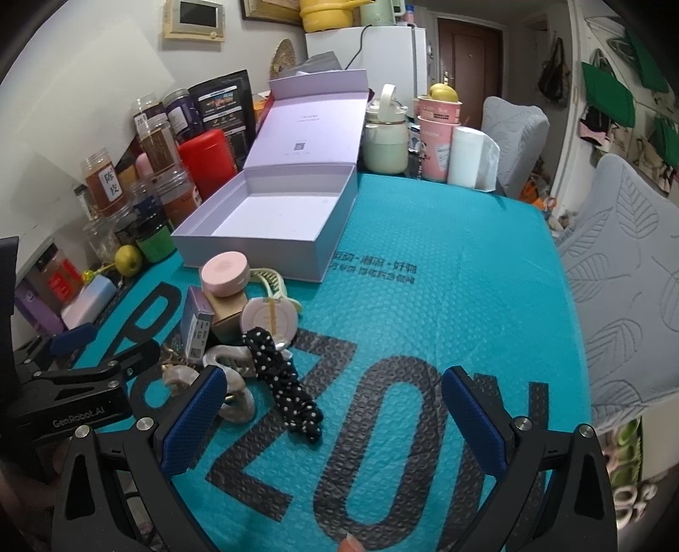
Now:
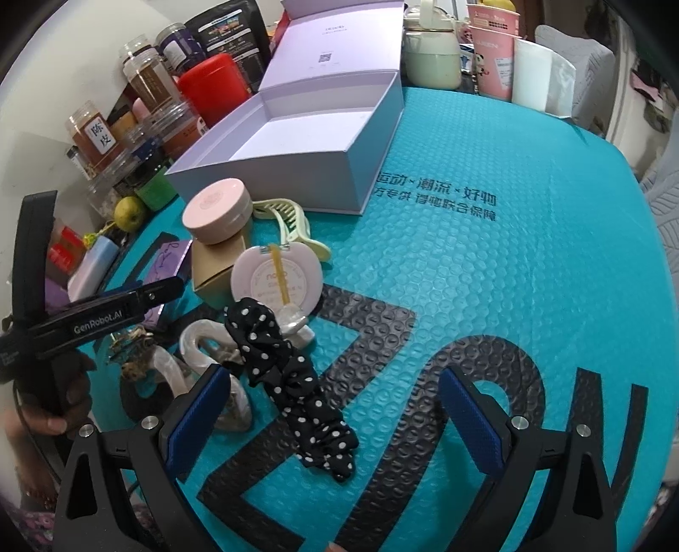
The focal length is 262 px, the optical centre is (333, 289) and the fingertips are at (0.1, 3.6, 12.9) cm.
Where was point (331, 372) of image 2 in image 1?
[304, 381]
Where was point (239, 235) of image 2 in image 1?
[242, 293]
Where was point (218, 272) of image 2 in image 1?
[228, 316]
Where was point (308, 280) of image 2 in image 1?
[288, 323]
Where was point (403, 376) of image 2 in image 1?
[350, 381]
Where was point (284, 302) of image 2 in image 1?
[273, 334]
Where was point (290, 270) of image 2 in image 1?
[278, 315]
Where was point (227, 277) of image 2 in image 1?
[235, 319]
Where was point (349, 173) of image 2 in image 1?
[314, 255]
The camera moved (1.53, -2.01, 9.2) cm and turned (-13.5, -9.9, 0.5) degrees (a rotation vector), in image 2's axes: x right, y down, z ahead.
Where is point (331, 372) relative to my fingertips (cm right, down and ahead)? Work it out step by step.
Match in image 1: (304, 381)
Lens distortion: small
Without the rotation = (304, 381) rotated by (13.5, 9.9, -0.5) degrees = (350, 316)
Shift in y = 316 - 372 = -56 px
Pixels from centre = 316 - 289 = 27 px
Depth = (focal length · move down - pixels from centre · move ahead) / shift = (262 · (-2.01) - 27 · 9.2) / (-56) = (-526.62 - 248.4) / (-56) = -775.02 / (-56) = 13.8 cm
Right of the camera = (x - centre x) · depth / focal length = (331 - 333) · 13.8 / 262 = -0.1 cm
Down from the camera = (y - centre y) · depth / focal length = (372 - 289) · 13.8 / 262 = 4.4 cm
From the fingertips = (right, down, depth) - fingertips = (-0.1, 4.4, 13.8) - (0.1, 3.6, 12.9) = (-0.2, 0.8, 0.9) cm
Would the fingertips close on that exact spot? maybe
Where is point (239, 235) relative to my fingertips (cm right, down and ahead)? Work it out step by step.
Match in image 1: (242, 293)
Lens distortion: small
Without the rotation = (242, 293) rotated by (13.5, 9.9, -0.5) degrees = (289, 232)
Shift in x = 289 - 239 = 50 px
Pixels from centre = 289 - 333 = -44 px
Depth = (focal length · move right - pixels from centre · move ahead) / shift = (262 · 1.53 - (-44) · 9.2) / 50 = (400.86 - (-404.8)) / 50 = 805.66 / 50 = 16.1 cm
Right of the camera ≈ -6.2 cm
Down from the camera ≈ -3.5 cm
From the fingertips = (right, down, depth) - fingertips = (-6.2, -3.5, 16.1) - (0.1, 3.6, 12.9) = (-6.3, -7.1, 3.2) cm
Would the fingertips close on that exact spot? no
